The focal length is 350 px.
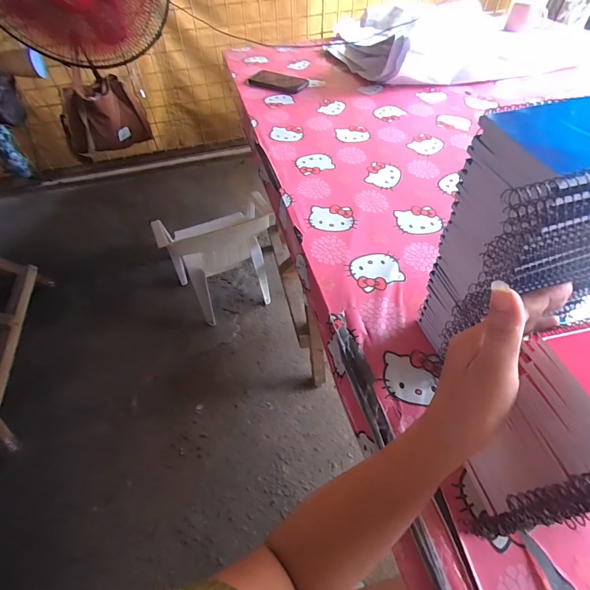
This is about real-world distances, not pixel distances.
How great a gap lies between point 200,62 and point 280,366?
119.0 centimetres

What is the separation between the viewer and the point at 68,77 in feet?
3.788

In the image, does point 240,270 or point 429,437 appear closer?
point 429,437

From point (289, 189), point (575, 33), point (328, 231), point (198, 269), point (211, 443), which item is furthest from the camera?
point (575, 33)

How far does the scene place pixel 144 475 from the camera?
3.925 ft

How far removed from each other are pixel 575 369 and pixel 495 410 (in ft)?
0.178

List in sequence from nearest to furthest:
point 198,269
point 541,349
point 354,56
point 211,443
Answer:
point 541,349 → point 354,56 → point 211,443 → point 198,269

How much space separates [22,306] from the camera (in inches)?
52.08

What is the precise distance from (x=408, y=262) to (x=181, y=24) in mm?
1205

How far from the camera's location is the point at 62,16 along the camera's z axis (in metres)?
1.011

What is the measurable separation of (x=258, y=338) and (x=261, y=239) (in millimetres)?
541

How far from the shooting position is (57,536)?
1.066 meters

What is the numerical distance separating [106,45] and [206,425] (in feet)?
4.424

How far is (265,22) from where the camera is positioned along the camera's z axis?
3.959 ft

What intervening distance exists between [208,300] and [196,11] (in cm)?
102.7

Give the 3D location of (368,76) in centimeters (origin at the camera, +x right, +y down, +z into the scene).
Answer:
(20.9, -62.1, 98.3)

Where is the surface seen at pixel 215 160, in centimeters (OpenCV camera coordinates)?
(-34.2, -57.6, 147.8)

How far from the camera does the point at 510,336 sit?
0.212 meters

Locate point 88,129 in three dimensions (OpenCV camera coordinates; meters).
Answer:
(-0.672, -0.541, 1.127)

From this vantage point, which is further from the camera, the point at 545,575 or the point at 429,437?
the point at 545,575

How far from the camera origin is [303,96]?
0.932m

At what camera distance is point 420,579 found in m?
0.357

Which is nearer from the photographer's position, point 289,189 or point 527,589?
point 527,589
